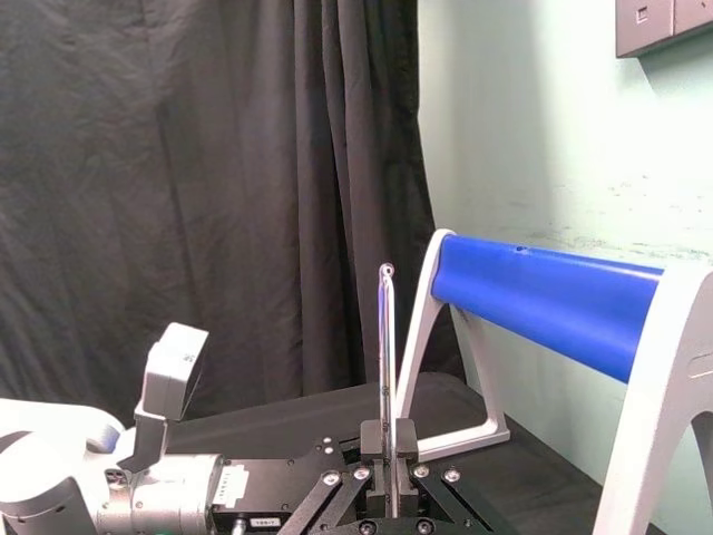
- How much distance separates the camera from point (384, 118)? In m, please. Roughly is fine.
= 0.91
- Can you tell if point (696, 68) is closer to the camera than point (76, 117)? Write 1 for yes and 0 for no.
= 1
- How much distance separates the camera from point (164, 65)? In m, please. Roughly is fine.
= 1.09
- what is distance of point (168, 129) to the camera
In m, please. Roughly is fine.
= 1.11
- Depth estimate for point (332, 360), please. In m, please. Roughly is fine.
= 1.03
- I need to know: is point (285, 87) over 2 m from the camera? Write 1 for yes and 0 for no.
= 0
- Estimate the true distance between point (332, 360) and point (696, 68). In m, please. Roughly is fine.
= 0.83
